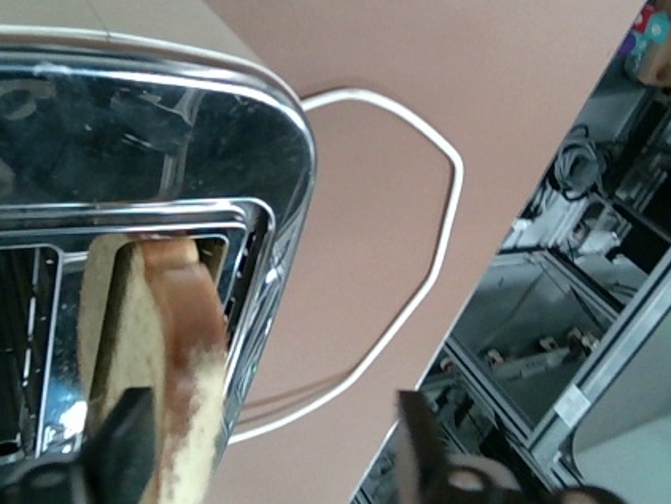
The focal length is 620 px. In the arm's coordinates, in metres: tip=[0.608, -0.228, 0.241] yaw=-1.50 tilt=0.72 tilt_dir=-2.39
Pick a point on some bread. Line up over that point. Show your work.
Bread: at (166, 391)
Where the gripper would land: (231, 335)
Gap right in the image ≈ -0.024 m
Gap up in the image ≈ -0.006 m
Image right, in the arm's axes = (cos(yaw), sin(yaw)) = (cos(-1.50), sin(-1.50)) = (0.071, -0.997)
Image up, in the arm's axes = (-sin(yaw), cos(yaw)) = (0.997, 0.071)
Move = gap right × image right + gap up × image up = -0.024 × (0.071, -0.997) + (-0.006) × (0.997, 0.071) = (-0.008, 0.024) m
Target = tip + move = (0.608, -0.228) + (-0.008, 0.024) = (0.600, -0.204) m
Distance to move = √((-0.008)² + 0.024²) = 0.025 m
Already lined up (within 0.02 m)? 0.025 ≥ 0.02, so no
